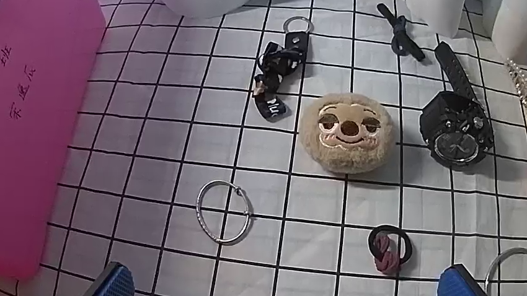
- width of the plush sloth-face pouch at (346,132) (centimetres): 7
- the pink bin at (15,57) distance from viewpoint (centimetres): 22
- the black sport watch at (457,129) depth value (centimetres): 28
